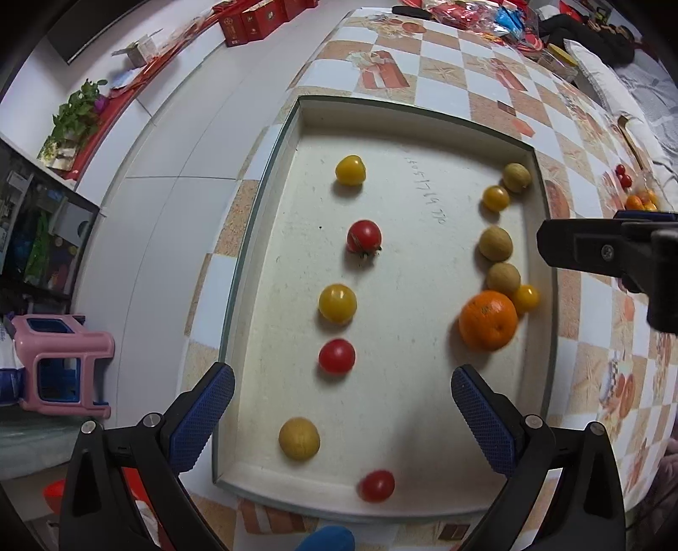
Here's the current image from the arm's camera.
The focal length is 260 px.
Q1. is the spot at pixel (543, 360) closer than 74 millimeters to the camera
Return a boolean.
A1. False

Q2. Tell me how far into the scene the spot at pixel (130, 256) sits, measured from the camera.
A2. It's roughly 809 millimeters from the lens.

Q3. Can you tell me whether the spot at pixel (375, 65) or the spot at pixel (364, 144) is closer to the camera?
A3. The closer one is the spot at pixel (364, 144).

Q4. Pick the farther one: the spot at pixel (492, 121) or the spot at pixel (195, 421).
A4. The spot at pixel (492, 121) is more distant.

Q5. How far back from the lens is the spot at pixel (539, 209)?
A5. About 158 millimeters.

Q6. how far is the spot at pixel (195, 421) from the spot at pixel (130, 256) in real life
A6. The distance is about 1115 millimeters.

